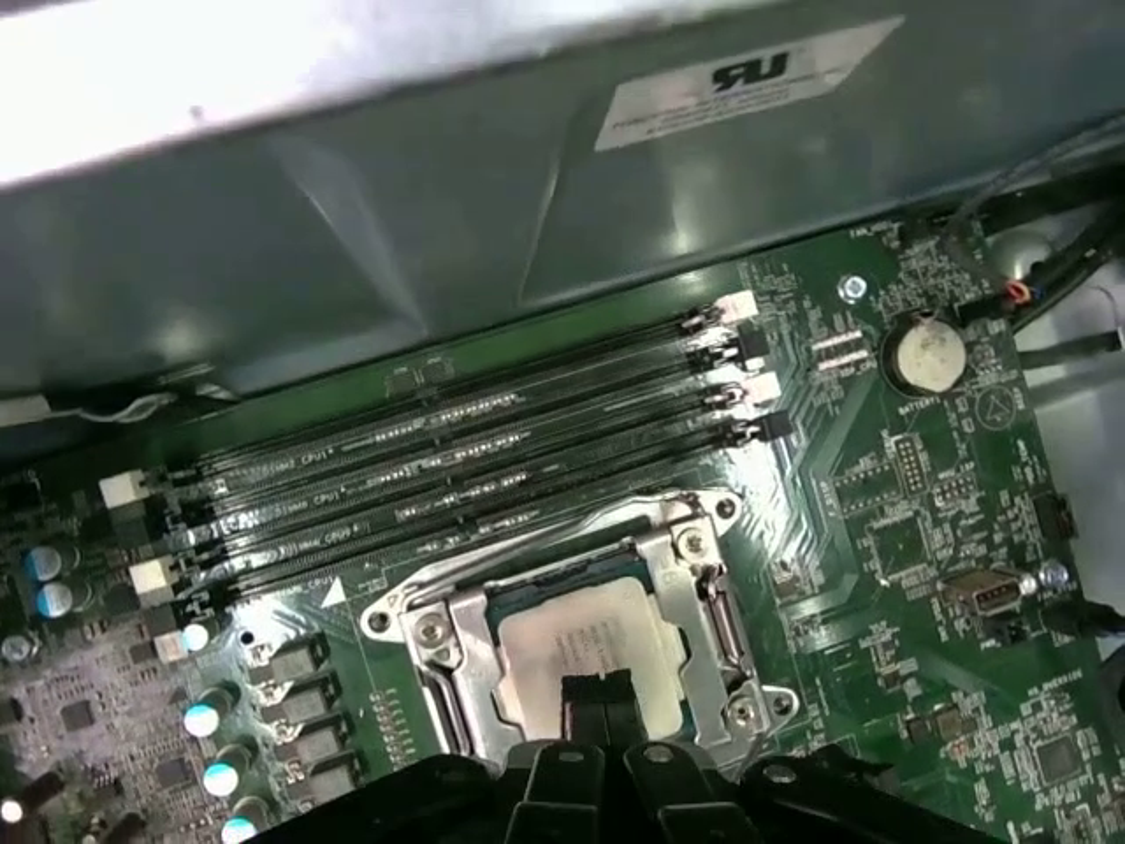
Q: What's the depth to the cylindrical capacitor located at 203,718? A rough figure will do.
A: 6 inches
